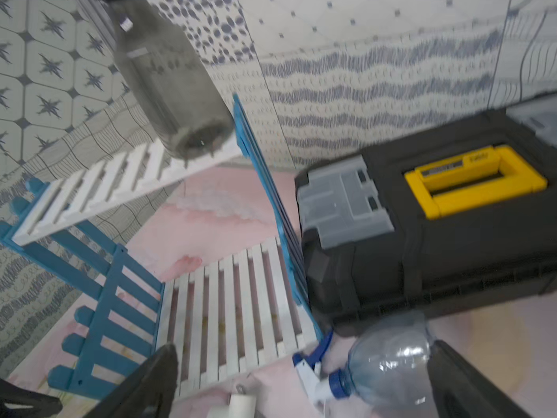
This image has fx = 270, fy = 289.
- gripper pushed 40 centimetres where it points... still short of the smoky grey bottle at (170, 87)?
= No.
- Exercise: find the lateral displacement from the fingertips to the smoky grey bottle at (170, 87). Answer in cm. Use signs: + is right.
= -12.5
